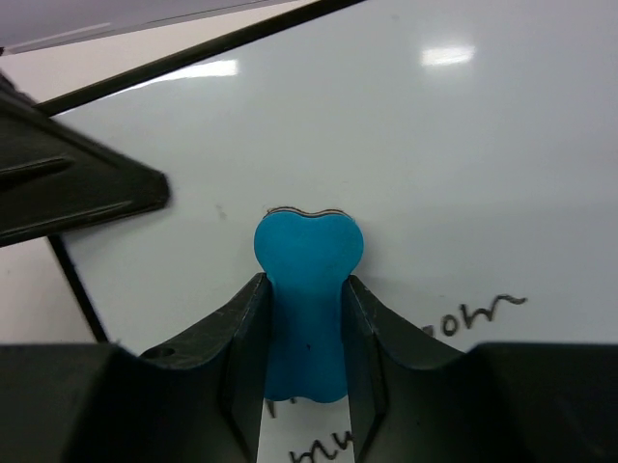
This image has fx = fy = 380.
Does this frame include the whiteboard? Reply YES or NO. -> YES
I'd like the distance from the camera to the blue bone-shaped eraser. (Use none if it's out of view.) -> 134 mm
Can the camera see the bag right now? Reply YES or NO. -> NO
